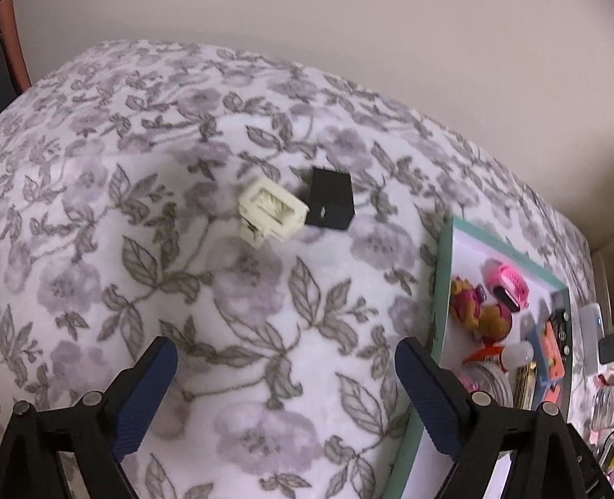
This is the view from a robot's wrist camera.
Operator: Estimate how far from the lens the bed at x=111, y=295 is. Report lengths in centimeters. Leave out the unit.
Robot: 19.1
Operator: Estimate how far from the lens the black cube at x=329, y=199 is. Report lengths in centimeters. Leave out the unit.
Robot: 24.2
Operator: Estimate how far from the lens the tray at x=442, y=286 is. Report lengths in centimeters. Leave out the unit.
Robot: 23.3
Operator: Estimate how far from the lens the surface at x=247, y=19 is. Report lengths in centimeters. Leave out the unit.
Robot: 38.6
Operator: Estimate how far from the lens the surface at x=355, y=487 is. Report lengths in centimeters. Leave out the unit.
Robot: 15.7
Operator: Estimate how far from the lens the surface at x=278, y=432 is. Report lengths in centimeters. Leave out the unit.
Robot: 17.1
